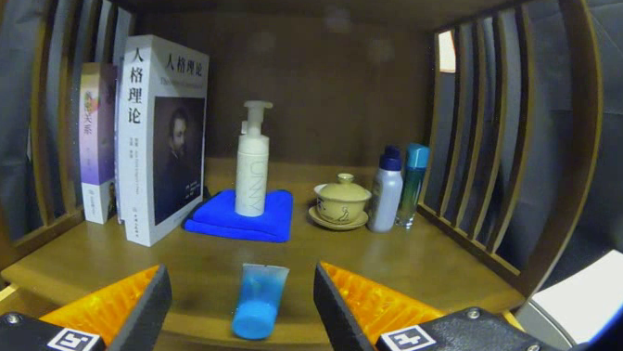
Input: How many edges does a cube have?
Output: Twelve
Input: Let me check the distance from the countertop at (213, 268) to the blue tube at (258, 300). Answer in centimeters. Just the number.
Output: 10.4
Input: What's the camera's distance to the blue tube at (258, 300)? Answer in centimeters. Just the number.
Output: 21.1
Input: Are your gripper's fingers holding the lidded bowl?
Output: No
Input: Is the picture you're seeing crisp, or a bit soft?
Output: A bit soft
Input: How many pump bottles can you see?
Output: One
